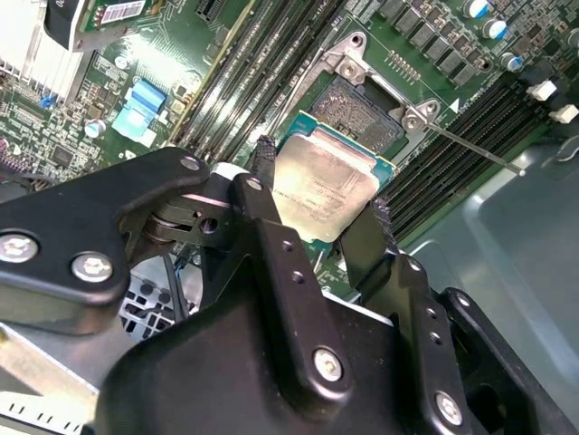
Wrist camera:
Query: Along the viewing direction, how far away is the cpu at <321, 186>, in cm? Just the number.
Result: 14
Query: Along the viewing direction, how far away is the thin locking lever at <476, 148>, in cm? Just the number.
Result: 20
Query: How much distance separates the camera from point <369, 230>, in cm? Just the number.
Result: 14
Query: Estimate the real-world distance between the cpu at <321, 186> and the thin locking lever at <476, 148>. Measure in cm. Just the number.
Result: 11
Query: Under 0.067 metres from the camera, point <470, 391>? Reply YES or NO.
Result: NO
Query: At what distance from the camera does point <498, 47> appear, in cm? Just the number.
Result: 18
